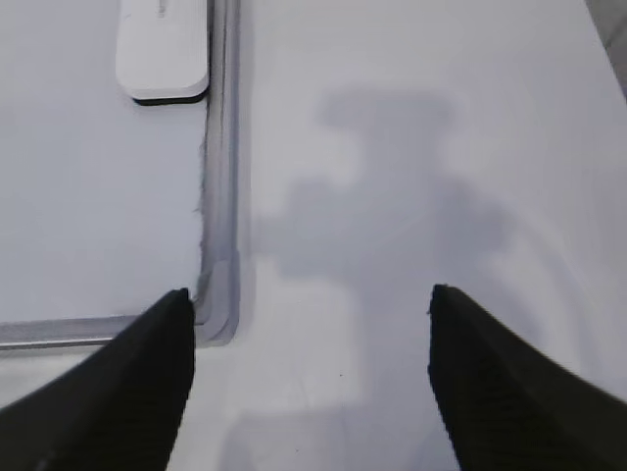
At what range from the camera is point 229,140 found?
33.3cm

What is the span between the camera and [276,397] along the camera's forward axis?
272mm

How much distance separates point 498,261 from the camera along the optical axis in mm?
312

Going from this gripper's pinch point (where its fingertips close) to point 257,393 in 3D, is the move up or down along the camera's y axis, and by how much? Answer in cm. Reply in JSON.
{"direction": "down", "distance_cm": 7.4}

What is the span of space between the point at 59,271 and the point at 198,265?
0.276 ft

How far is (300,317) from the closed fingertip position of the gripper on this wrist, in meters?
0.17

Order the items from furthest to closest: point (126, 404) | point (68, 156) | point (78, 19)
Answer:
point (78, 19)
point (68, 156)
point (126, 404)

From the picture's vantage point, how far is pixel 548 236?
1.053 feet

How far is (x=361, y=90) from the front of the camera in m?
0.37

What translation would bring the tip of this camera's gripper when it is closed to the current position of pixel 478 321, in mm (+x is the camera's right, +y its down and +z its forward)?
(34, -4, -23)

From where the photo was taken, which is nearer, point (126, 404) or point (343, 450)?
point (126, 404)

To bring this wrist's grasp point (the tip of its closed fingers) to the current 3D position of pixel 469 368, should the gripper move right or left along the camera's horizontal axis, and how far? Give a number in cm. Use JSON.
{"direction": "right", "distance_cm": 3.2}

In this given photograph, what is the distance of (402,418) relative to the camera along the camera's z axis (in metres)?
0.27

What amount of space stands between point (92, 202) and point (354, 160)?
177 mm

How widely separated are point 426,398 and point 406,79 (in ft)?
0.76

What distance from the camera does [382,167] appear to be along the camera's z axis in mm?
340

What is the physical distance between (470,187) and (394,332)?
0.12 metres

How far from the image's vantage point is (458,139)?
0.35 m

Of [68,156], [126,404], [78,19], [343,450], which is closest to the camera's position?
[126,404]

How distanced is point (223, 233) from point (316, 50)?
174 millimetres

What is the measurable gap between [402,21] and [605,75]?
0.17m

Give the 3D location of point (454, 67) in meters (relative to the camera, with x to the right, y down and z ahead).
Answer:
(0.109, -0.119, 0.381)

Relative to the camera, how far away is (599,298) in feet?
1.00

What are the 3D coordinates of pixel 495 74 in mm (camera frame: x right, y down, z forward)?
(141, -113, 380)

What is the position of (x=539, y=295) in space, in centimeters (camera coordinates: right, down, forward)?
(14.0, 4.9, 30.3)

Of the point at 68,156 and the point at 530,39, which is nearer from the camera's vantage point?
the point at 68,156

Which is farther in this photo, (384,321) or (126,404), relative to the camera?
(384,321)
